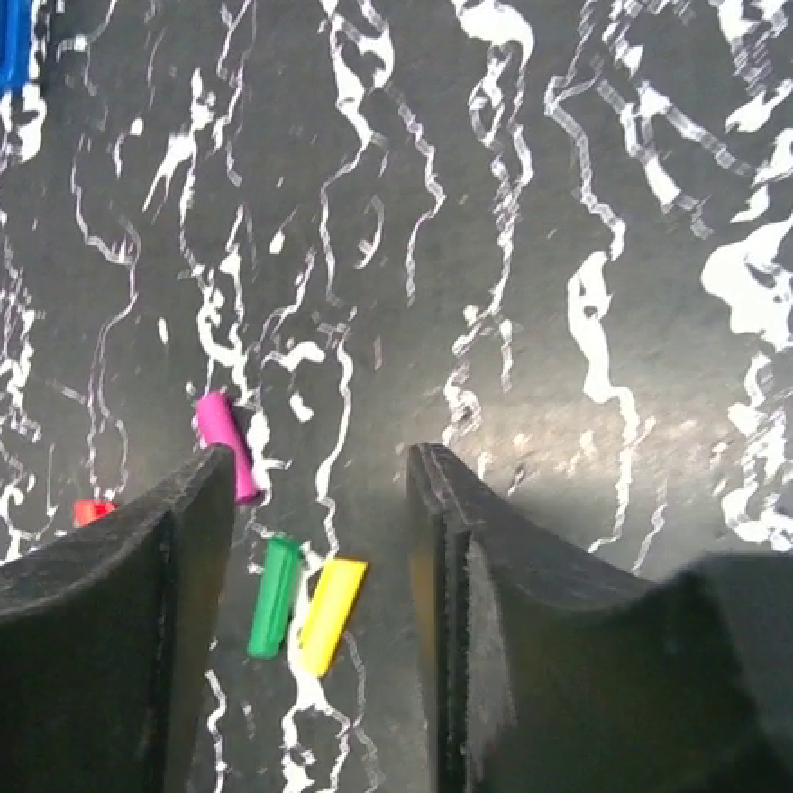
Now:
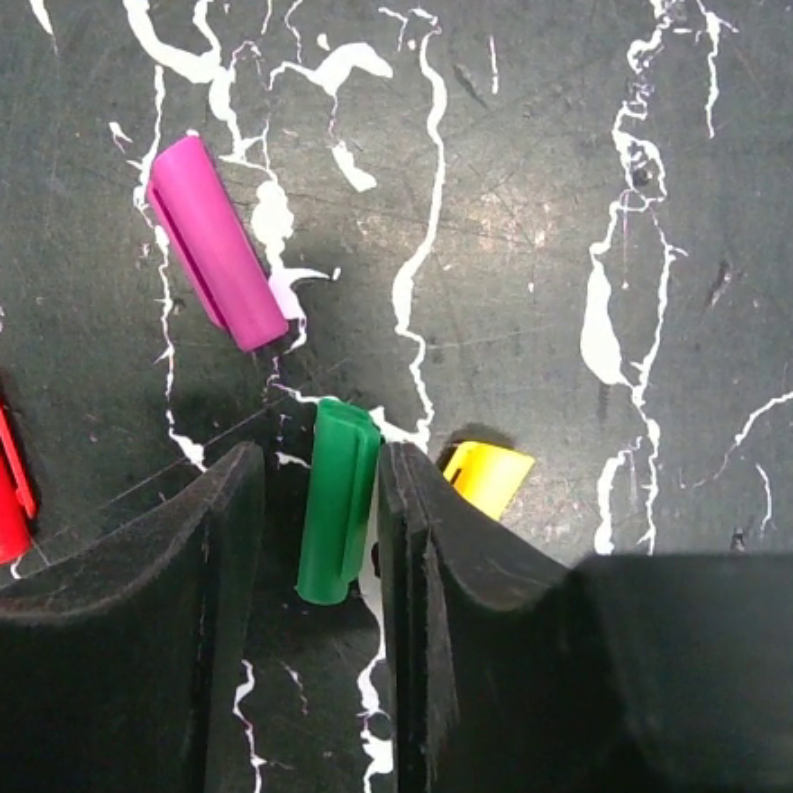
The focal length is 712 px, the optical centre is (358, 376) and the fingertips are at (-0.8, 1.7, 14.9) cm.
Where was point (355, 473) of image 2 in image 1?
[280, 577]
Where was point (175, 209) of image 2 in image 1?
[205, 428]
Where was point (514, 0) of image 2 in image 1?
[391, 319]
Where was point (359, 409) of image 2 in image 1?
[294, 540]
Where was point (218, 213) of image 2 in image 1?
[229, 430]
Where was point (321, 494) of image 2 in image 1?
[262, 588]
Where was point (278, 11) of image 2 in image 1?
[269, 329]
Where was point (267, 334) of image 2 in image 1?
[242, 495]
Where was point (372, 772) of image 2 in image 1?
[287, 791]
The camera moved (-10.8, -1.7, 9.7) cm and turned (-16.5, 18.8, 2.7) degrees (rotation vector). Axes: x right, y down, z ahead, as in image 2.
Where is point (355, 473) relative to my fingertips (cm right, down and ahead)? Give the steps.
In image 1: (280, 577)
Lens distortion: small
Corrected for the turn = (280, 577) rotated by (16.5, -18.8, -2.7) degrees = (38, 383)
Disparity in x = 38 - 355 = -317 px
Pixels from centre = 38 - 358 = -320 px
Depth = (focal length * move right - pixels from centre * move ahead) / disparity = (712 * (-10.8) - (-320) * 9.7) / (-317) = (-7689.6 - (-3104)) / (-317) = -4585.6 / (-317) = 14.5 cm
Right of the camera = (x - centre x) * depth / focal length = (355 - 358) * 14.5 / 712 = -0.1 cm
Down from the camera = (y - centre y) * depth / focal length = (473 - 376) * 14.5 / 712 = 2.0 cm
Offset = (right, down, depth) - fingertips = (-0.1, 2.0, 14.5) - (-0.8, 1.7, 14.9) = (0.7, 0.3, -0.4) cm
Between the fingers? yes
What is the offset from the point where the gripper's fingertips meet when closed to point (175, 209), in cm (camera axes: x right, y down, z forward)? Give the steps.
In image 1: (205, 428)
Lens distortion: small
Corrected for the turn = (205, 428) rotated by (16.5, -18.8, -2.7) degrees = (-79, 226)
Disparity in x = -79 - 175 = -254 px
Pixels from centre = -79 - 358 = -437 px
Depth = (focal length * move right - pixels from centre * move ahead) / disparity = (712 * (-10.8) - (-437) * 9.7) / (-254) = (-7689.6 - (-4238.9)) / (-254) = -3450.7 / (-254) = 13.6 cm
Right of the camera = (x - centre x) * depth / focal length = (175 - 358) * 13.6 / 712 = -3.5 cm
Down from the camera = (y - centre y) * depth / focal length = (209 - 376) * 13.6 / 712 = -3.2 cm
Offset = (right, down, depth) - fingertips = (-3.5, -3.2, 13.6) - (-0.8, 1.7, 14.9) = (-2.7, -4.9, -1.3) cm
Between the fingers? no
